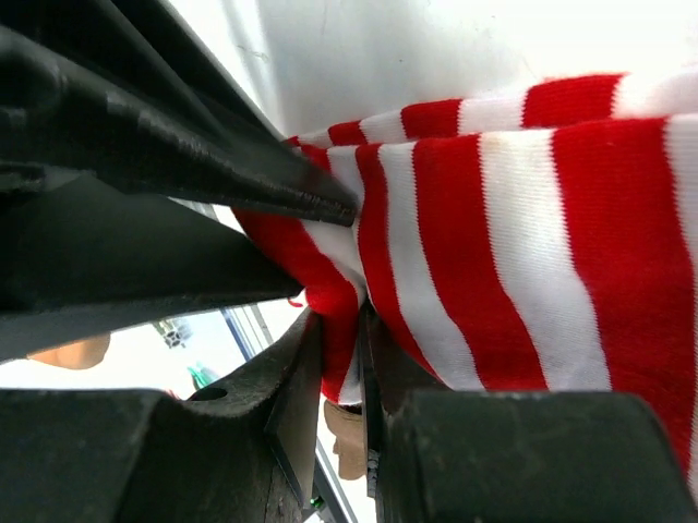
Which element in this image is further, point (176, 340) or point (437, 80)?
point (176, 340)

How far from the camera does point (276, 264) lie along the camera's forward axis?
12.9cm

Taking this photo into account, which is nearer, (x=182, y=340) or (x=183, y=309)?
(x=183, y=309)

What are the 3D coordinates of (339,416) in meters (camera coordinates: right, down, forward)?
(-0.009, 0.075, 0.203)

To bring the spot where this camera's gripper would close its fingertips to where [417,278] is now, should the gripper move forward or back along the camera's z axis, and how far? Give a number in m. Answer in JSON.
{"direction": "back", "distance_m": 0.039}

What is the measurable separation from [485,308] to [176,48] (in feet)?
0.30

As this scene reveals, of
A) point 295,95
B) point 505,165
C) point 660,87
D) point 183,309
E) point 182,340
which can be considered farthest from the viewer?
point 182,340

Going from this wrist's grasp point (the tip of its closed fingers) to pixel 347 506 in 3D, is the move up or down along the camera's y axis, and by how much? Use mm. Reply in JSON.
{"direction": "down", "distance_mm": 209}

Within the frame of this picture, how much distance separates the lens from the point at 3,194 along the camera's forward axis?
0.319ft

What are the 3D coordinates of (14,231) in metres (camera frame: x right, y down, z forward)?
(-0.072, -0.006, 0.089)

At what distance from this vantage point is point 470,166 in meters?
0.09

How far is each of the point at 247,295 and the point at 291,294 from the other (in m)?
0.02

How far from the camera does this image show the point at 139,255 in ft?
0.34

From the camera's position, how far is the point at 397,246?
0.364ft

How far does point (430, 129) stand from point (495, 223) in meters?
0.03

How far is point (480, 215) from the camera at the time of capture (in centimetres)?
9.0

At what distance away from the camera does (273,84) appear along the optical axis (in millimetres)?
139

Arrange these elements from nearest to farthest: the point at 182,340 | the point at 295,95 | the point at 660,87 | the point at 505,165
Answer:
the point at 660,87
the point at 505,165
the point at 295,95
the point at 182,340

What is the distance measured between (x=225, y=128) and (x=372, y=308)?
6.8 cm

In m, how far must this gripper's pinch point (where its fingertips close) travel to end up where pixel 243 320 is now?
0.20

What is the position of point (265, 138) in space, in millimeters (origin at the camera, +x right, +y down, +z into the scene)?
(-22, -29, 104)

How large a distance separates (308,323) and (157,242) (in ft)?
0.15

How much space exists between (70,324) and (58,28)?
0.06 meters

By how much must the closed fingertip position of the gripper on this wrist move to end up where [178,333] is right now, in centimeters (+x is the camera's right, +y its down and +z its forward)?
(-30.7, 11.1, 59.3)

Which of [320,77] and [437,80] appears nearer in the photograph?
[437,80]

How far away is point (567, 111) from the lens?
7.3 cm

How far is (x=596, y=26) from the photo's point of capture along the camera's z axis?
0.06m
